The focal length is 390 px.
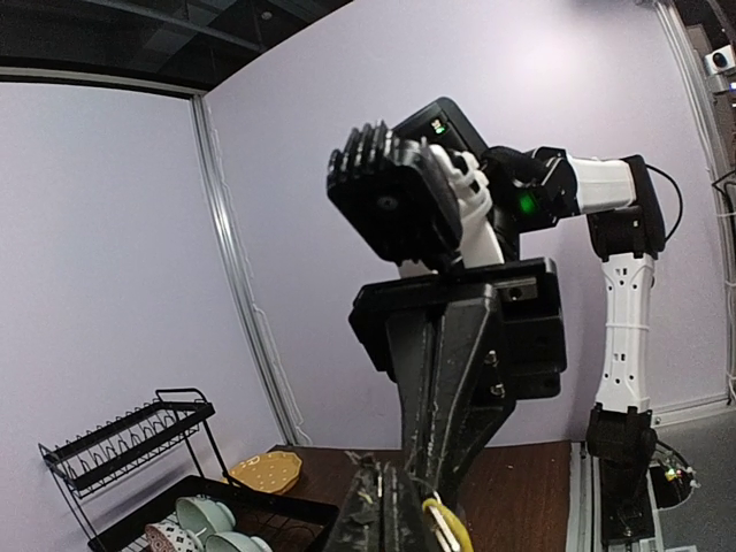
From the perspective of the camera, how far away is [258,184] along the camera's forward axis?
842mm

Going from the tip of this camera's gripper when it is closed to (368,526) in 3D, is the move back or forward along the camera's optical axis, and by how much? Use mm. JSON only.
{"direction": "back", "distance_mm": 27}

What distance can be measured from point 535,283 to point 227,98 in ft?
3.066

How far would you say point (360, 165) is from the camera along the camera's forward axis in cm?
12.1

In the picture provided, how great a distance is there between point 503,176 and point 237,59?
136.24 inches

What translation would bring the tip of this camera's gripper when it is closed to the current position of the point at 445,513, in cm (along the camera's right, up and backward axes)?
(2.1, -2.3, -1.9)

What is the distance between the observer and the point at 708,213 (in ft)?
1.524

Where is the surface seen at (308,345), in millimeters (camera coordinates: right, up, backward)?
(-162, -135, -876)

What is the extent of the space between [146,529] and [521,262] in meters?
0.631

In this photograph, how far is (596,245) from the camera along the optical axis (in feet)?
1.425

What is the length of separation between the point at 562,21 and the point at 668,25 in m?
0.186

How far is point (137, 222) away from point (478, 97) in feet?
2.339

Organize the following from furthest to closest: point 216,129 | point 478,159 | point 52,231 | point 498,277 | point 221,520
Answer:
point 216,129 > point 52,231 > point 221,520 > point 478,159 > point 498,277

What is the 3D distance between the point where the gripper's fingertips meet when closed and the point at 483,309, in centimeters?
8.0

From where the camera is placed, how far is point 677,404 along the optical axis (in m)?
0.536

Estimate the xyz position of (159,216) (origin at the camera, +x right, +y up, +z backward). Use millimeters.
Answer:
(-486, 155, -753)

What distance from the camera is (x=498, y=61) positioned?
0.564 metres

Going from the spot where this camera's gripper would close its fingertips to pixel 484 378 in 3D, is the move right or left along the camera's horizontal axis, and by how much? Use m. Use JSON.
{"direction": "right", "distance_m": 0.044}

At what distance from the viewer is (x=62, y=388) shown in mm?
498

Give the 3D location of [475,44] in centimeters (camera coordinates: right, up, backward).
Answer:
(16.8, 42.4, -57.2)

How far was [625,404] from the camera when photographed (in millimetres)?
381

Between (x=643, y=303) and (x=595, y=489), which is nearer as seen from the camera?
(x=643, y=303)

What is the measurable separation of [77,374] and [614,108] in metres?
1.016

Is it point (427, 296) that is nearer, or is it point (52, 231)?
point (427, 296)

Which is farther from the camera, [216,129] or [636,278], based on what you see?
[216,129]

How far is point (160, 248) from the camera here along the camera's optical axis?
0.744 meters

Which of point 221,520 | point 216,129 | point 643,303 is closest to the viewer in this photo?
point 643,303
